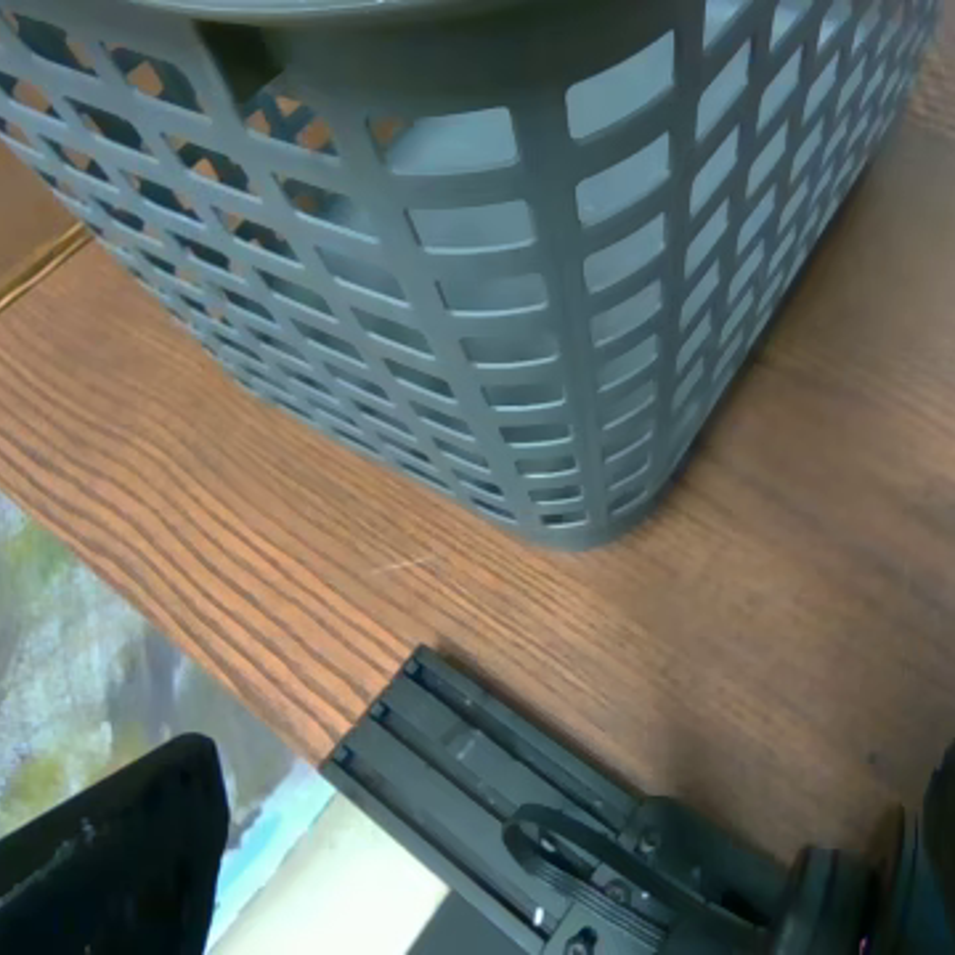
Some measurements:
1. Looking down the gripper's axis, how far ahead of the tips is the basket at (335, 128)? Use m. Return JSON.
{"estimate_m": 0.101}
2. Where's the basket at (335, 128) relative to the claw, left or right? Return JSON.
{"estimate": "left"}
